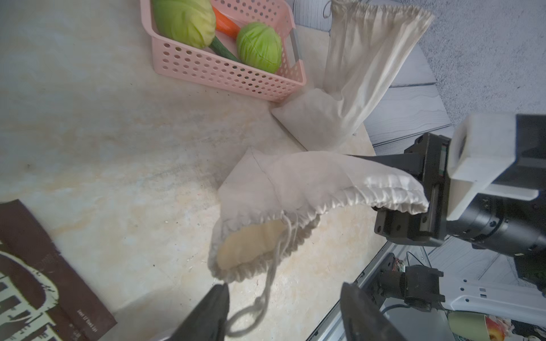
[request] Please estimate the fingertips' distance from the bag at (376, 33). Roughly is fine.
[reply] ~16 inches.
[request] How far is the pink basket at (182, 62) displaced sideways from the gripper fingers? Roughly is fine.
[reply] 6 inches to the left.
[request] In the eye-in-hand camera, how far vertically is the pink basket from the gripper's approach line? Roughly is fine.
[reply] 4 inches up.
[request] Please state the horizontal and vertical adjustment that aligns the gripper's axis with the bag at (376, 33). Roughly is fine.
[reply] 6 inches to the right, 6 inches up.
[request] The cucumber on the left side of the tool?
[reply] Yes.
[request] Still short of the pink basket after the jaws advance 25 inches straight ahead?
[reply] No.
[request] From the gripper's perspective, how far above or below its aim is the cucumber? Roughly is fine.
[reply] 5 inches up.
